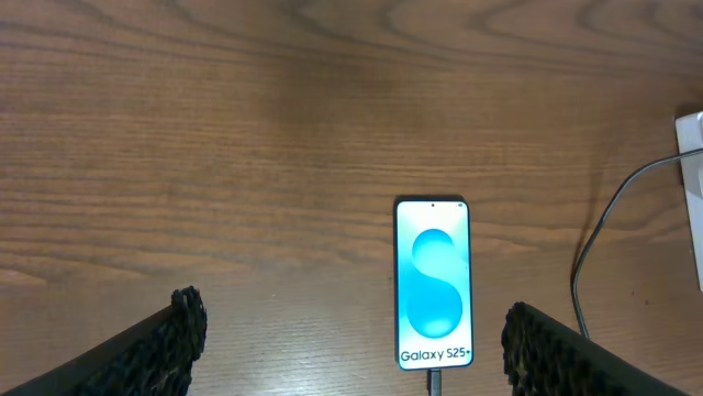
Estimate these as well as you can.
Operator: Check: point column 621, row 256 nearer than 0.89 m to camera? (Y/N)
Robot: Y
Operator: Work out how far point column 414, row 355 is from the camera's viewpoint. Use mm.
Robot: It's 329 mm away.
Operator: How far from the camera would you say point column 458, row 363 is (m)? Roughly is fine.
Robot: 0.34 m.
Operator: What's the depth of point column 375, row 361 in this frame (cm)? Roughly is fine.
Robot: It's 33 cm away.
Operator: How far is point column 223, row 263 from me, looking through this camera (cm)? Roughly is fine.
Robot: It's 31 cm away.
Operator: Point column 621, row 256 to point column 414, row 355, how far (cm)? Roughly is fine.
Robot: 26 cm
